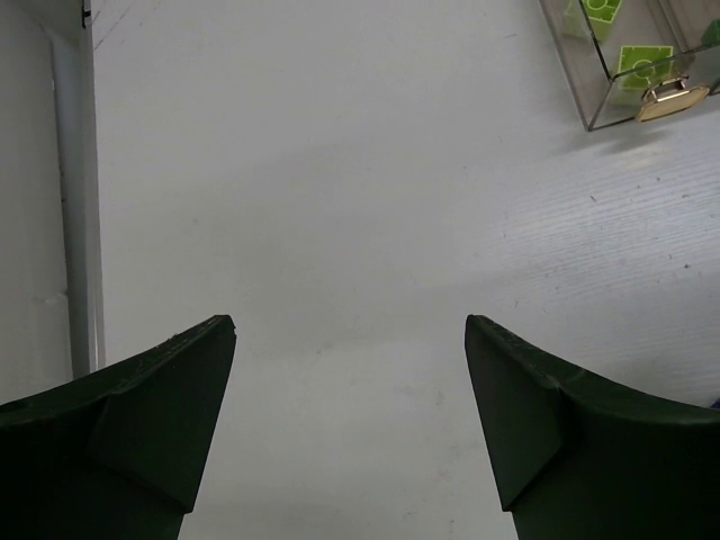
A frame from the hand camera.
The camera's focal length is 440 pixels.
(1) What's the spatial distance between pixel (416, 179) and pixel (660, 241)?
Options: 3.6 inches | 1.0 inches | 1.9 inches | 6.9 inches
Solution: 6.9 inches
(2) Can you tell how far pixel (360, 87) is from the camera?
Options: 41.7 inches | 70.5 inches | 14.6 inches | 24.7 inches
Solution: 14.6 inches
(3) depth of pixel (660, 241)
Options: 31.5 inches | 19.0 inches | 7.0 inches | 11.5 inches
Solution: 11.5 inches
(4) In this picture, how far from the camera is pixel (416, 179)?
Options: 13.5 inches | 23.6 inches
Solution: 13.5 inches
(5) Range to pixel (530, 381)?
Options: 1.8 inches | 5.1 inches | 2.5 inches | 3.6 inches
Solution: 3.6 inches
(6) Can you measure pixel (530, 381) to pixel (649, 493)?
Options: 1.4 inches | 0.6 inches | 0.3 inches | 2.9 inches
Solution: 1.4 inches
